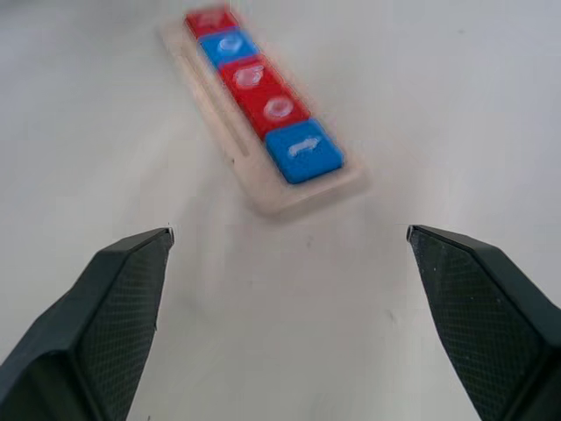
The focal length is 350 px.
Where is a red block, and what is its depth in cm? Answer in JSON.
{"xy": [203, 22], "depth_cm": 22.9}
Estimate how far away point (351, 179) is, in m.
0.168
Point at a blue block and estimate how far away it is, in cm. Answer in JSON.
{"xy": [302, 151], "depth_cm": 17.2}
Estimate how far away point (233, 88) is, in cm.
19.6
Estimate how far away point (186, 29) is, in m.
0.234
